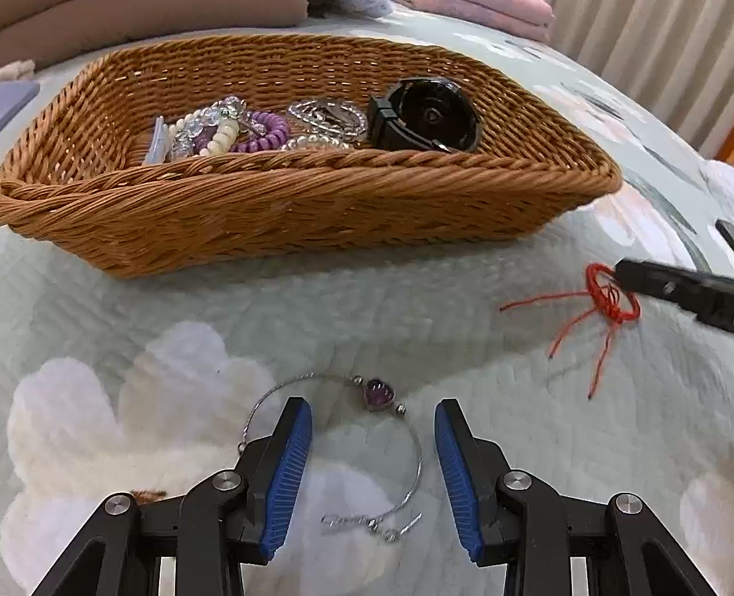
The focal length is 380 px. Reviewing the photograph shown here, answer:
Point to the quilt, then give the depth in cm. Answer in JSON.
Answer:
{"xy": [384, 295], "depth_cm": 15.7}

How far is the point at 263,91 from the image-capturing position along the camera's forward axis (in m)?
0.22

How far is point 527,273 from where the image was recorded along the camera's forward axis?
18.2 centimetres

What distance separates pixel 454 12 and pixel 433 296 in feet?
4.18

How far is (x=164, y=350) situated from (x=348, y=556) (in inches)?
3.70

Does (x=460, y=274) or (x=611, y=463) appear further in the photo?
(x=460, y=274)

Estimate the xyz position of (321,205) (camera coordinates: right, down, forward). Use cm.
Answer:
(-1.6, -3.2, 12.8)

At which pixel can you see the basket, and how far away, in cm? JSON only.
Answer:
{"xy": [261, 221], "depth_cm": 12.9}

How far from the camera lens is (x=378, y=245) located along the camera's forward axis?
0.561 feet

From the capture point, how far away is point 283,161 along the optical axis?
0.330 ft

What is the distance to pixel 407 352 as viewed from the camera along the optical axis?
0.14 m

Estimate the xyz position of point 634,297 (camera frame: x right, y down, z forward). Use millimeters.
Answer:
(161, -2, 188)

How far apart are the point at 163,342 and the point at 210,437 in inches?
1.62

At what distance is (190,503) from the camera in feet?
0.22

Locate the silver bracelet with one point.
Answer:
(384, 399)

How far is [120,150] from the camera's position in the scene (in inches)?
6.68

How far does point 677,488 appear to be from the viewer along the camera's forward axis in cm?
11.7

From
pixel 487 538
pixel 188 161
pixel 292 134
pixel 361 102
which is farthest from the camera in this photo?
pixel 361 102

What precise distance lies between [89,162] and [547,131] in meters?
0.25

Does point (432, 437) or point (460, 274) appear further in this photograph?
point (460, 274)
